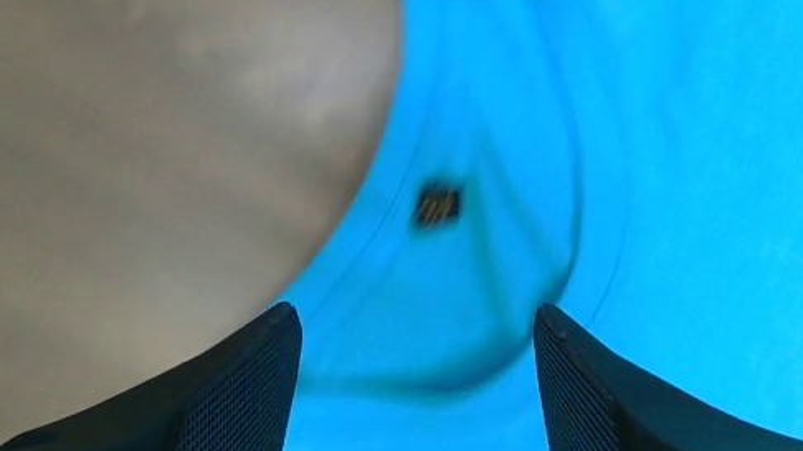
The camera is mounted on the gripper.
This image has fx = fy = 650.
do i go right to grab the collar at pixel 478,266? Answer yes or no.
Yes.
how much further forward from the gripper tips to the collar at pixel 478,266
Answer in a sentence.
The collar at pixel 478,266 is 6.0 centimetres ahead.
